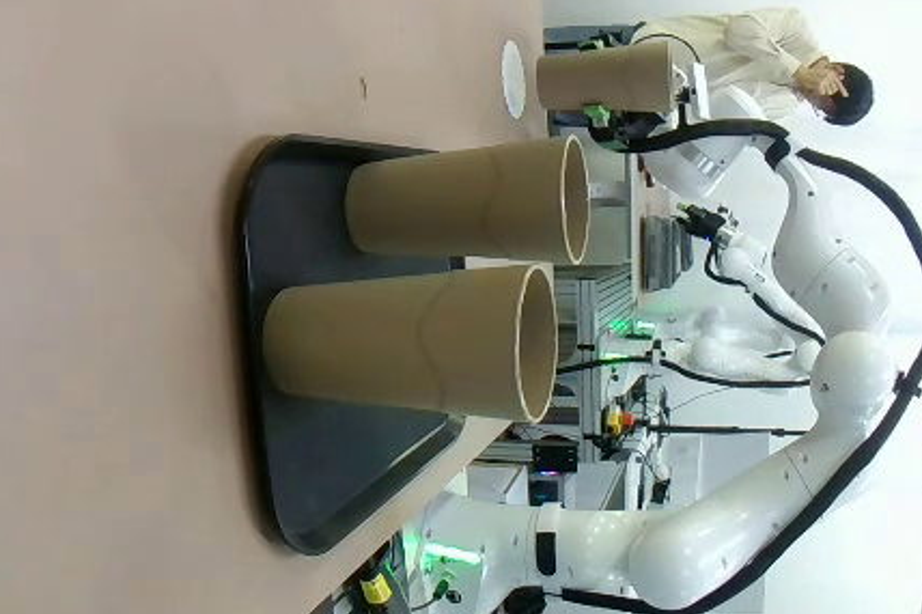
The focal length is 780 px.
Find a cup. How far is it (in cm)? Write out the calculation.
Location: (515, 199)
Edge pixels: (467, 151), (467, 253)
Apparent size = 253 - 151 = 102 px
True size: about 6.7 cm
Distance = focal length * true size / apparent size = 780 * 6.7 / 102 = 51.2 cm
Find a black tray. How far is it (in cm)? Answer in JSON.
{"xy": [332, 459], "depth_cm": 54.4}
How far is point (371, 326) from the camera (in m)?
0.41
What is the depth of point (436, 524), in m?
1.03
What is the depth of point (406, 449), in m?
0.68
